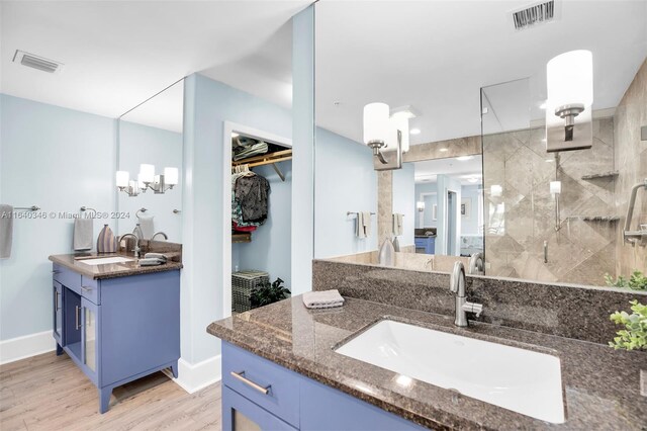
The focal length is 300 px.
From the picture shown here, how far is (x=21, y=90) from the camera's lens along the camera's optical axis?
8.36ft

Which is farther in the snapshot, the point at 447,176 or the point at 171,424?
the point at 171,424

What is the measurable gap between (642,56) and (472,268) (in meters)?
0.75

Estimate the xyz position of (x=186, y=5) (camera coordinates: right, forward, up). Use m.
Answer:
(-0.69, 1.52, 1.06)

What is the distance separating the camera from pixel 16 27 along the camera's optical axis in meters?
1.74

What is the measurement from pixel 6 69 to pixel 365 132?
2748mm

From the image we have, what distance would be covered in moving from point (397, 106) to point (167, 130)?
2.27 m

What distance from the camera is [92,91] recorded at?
8.44ft

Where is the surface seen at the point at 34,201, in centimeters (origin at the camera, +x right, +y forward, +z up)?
(-266, 277, 13)

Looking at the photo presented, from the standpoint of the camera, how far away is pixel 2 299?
2.62 m

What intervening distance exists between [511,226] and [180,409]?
2.24m

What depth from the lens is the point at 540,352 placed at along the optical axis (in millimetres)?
801

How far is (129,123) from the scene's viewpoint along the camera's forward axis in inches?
123

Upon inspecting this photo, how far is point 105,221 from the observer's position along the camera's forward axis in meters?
3.19

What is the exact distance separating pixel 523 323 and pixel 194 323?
2.15 meters

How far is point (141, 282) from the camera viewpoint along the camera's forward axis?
217 cm

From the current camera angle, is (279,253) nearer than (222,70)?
No

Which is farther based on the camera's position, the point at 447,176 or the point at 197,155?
the point at 197,155

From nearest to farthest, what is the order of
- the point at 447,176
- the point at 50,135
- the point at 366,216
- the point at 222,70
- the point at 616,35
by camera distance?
the point at 616,35 < the point at 447,176 < the point at 366,216 < the point at 222,70 < the point at 50,135

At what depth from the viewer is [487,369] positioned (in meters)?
0.85

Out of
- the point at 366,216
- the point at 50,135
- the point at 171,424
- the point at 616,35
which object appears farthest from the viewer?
the point at 50,135

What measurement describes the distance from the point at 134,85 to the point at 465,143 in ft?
8.49

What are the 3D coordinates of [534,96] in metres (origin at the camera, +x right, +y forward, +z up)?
(0.67, 0.96, 0.38)
